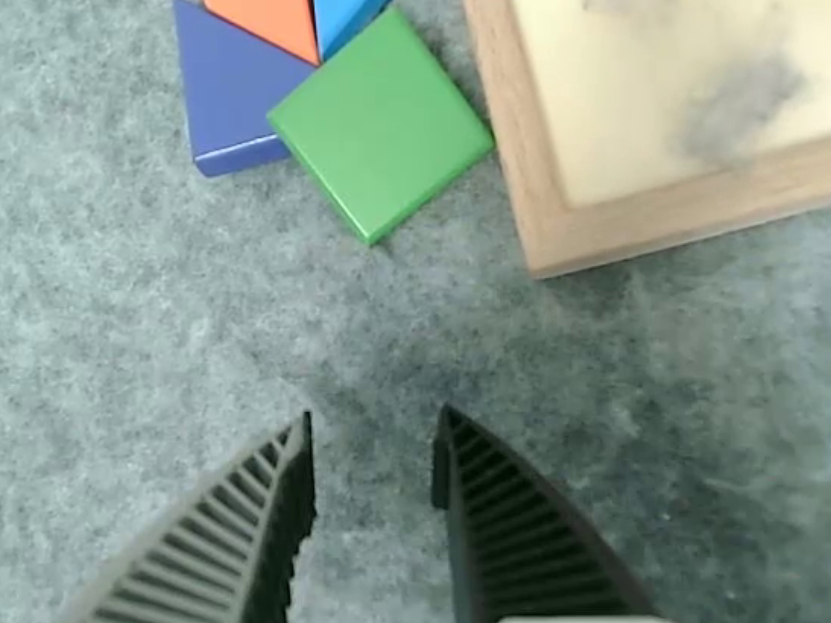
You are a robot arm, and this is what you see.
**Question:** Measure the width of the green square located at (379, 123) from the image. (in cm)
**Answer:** Probably around 3.4 cm.

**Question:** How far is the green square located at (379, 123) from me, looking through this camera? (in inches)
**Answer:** Around 5.6 in.

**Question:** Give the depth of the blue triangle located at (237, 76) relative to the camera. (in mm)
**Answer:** It's about 160 mm away.

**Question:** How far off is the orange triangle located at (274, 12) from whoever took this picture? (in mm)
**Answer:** Depth: 161 mm.

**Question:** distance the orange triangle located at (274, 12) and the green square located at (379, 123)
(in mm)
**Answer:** Approximately 45 mm.

